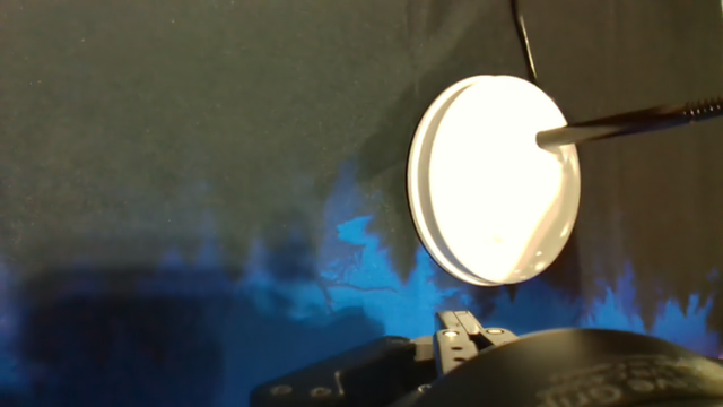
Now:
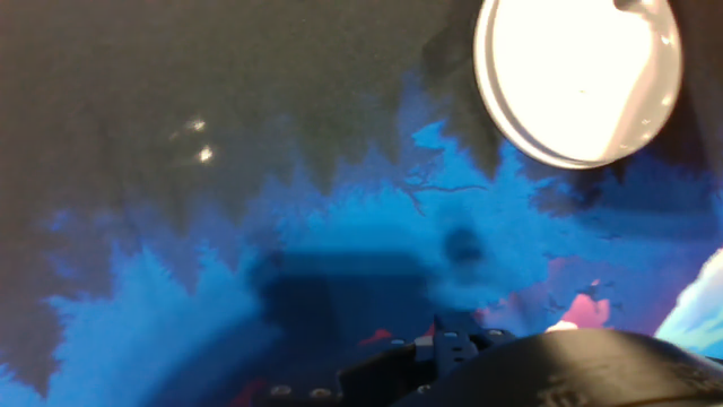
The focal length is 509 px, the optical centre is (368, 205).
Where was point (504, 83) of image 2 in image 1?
[434, 193]
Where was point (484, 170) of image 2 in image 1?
[399, 272]
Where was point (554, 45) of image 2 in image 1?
[482, 167]
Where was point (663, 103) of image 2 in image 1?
[561, 235]
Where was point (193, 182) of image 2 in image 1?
[79, 245]
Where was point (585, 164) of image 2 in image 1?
[486, 282]
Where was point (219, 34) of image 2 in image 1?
[150, 80]
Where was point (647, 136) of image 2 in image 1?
[541, 266]
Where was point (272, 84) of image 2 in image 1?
[200, 147]
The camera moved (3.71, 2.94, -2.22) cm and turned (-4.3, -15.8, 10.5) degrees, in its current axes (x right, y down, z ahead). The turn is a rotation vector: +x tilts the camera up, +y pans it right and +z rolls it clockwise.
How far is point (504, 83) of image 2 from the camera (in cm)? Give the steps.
In image 1: (434, 193)
Lens distortion: small
Without the rotation = (434, 193) rotated by (4.3, 15.8, -10.5) degrees = (579, 126)
Shift in x = 579 - 504 = 75 px
Pixels from centre = 579 - 368 = 211 px
Depth = (focal length * move right - pixels from centre * move ahead) / shift = (509 * 3.71 - 211 * (-2.22)) / 75 = (1888.39 - (-468.42)) / 75 = 2356.81 / 75 = 31.4 cm
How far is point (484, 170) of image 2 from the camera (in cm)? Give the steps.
In image 1: (399, 272)
Lens distortion: small
Without the rotation = (399, 272) rotated by (4.3, 15.8, -10.5) degrees = (554, 216)
Shift in x = 554 - 484 = 70 px
Pixels from centre = 554 - 368 = 186 px
Depth = (focal length * move right - pixels from centre * move ahead) / shift = (509 * 3.71 - 186 * (-2.22)) / 70 = (1888.39 - (-412.92)) / 70 = 2301.31 / 70 = 32.9 cm
